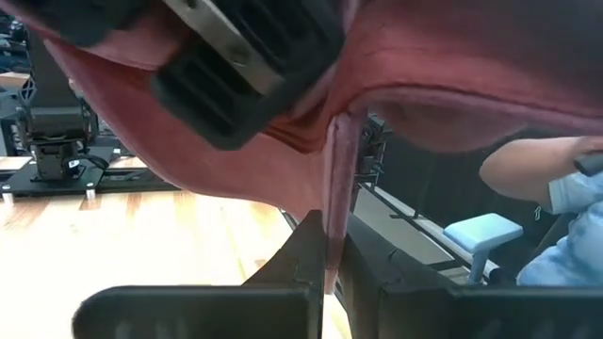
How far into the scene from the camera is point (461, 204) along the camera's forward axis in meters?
2.129

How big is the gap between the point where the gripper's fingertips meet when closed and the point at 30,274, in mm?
413

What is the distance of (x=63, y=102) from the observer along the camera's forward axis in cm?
46.1

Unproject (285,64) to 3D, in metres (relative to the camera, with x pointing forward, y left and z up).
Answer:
(0.094, 0.005, 0.033)

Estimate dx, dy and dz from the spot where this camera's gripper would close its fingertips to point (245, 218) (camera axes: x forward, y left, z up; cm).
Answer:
(41.2, 10.9, -6.0)

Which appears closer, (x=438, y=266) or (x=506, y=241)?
(x=506, y=241)

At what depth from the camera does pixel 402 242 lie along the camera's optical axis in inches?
84.12

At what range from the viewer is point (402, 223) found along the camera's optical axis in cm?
240.1

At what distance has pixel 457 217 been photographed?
215.9cm

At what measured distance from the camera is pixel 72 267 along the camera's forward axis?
36.4 cm

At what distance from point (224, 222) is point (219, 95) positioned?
0.431 m

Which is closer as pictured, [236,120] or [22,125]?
[236,120]

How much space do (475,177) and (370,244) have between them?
7.342 ft

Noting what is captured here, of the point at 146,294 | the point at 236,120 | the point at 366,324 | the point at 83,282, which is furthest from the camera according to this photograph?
the point at 83,282

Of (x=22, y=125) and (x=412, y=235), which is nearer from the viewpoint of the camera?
(x=22, y=125)

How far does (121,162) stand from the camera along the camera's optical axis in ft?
2.127

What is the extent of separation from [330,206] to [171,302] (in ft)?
0.181

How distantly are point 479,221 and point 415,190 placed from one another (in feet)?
5.715

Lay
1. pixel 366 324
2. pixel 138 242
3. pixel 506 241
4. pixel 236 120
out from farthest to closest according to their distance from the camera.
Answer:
pixel 506 241 → pixel 138 242 → pixel 236 120 → pixel 366 324

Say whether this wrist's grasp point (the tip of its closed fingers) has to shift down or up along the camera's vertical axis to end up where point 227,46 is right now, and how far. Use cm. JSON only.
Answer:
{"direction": "up", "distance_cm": 5.8}

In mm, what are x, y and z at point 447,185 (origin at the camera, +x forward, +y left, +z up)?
(2238, -1057, -99)

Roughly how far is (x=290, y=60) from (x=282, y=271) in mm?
63

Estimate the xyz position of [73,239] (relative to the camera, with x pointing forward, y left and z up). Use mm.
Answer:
(411, 314, -92)

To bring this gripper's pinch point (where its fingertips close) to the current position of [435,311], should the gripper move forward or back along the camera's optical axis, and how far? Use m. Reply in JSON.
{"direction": "back", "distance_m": 0.068}

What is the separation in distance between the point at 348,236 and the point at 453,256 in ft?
7.569

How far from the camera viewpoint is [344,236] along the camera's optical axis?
0.283 feet

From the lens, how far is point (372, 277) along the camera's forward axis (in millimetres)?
64
